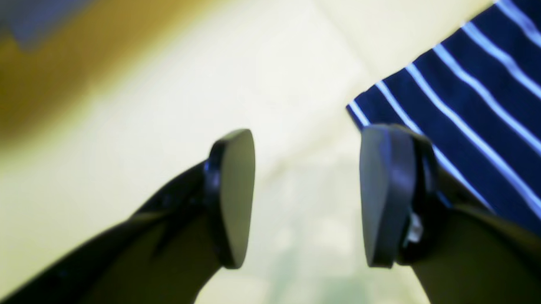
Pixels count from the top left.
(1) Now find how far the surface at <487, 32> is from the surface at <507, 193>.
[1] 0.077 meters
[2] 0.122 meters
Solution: [2]
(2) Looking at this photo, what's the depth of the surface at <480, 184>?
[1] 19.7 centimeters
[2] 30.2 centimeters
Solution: [1]
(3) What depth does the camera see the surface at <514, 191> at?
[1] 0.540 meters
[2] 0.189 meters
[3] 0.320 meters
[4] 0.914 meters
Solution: [2]
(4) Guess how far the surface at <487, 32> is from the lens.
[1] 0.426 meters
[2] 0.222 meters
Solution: [2]
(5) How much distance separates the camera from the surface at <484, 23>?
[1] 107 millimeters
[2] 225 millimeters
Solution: [2]
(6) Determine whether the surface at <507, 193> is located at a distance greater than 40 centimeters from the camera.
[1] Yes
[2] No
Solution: [2]
